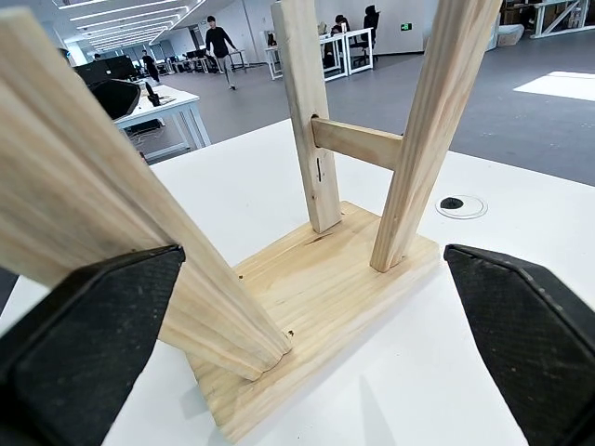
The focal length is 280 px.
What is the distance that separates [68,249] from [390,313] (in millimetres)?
231

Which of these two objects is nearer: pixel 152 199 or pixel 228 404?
pixel 152 199

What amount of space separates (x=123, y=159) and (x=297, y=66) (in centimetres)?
17.8

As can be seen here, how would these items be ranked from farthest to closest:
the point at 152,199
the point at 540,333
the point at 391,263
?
the point at 391,263, the point at 152,199, the point at 540,333

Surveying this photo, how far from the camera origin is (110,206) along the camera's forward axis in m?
0.082

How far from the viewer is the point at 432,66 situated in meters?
0.139

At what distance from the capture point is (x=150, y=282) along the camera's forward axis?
0.078 metres

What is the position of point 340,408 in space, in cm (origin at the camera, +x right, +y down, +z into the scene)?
(2.2, 12.0, 19.8)

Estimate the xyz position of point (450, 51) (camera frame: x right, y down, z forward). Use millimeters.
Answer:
(65, -85, 130)

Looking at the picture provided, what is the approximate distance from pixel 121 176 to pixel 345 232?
246mm

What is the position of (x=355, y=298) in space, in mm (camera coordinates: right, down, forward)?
(39, 52, 237)

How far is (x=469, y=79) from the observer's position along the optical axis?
14.7 centimetres

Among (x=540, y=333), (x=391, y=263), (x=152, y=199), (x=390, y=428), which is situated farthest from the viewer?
(x=391, y=263)

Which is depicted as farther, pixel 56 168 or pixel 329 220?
pixel 329 220

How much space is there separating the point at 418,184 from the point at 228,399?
0.633ft

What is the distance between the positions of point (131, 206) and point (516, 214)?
0.373 meters

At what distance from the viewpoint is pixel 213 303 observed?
0.404ft

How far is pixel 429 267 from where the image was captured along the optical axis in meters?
0.271

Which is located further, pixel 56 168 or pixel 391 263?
pixel 391 263

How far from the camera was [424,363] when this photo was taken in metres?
0.210

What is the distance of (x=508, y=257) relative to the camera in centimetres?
7.4

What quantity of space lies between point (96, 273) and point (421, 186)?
7.24 inches

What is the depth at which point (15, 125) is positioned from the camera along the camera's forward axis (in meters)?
0.062
